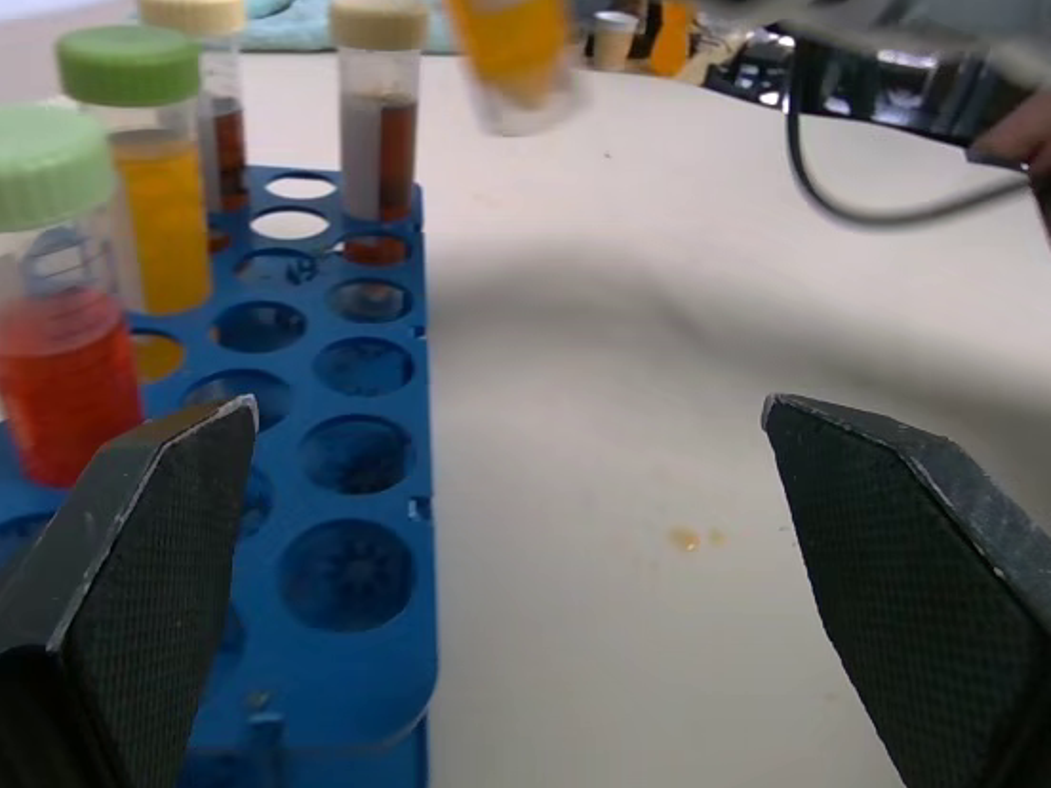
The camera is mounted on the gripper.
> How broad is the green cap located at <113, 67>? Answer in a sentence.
The breadth of the green cap located at <113, 67> is about 3.3 cm.
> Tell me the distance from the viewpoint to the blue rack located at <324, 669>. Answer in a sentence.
In this image, the depth of the blue rack located at <324, 669> is roughly 13.2 cm.
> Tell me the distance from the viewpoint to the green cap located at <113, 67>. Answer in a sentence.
The picture puts the green cap located at <113, 67> at a depth of 18.3 cm.
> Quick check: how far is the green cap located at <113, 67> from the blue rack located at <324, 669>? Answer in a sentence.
From the green cap located at <113, 67> to the blue rack located at <324, 669> it is 14.7 cm.
